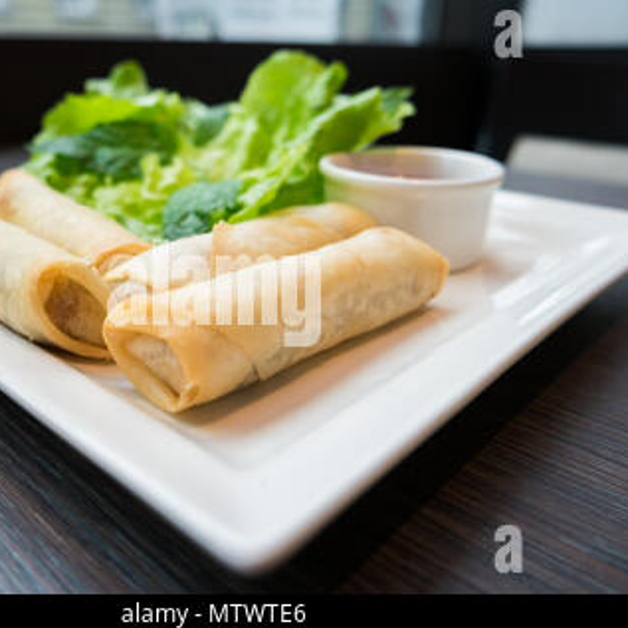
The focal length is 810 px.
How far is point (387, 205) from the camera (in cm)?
28.6
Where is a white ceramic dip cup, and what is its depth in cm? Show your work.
Location: (420, 193)
Edge pixels: (319, 163), (488, 214)
Apparent size = √((488 − 319)² + (214 − 163)²) = 177 px
Actual size ≈ 6.2 cm
Distance from the camera = focal length × actual size / apparent size = 810 × 6.2 / 177 = 28.4 cm
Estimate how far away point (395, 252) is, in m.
0.241
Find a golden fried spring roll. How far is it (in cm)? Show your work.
Location: (266, 347)
Edge pixels: (119, 367), (444, 260)
Apparent size = √((444 − 119)² + (367 − 260)²) = 342 px
Actual size ≈ 8.7 cm
Distance from the camera = focal length × actual size / apparent size = 810 × 8.7 / 342 = 20.6 cm
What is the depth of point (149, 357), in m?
0.203
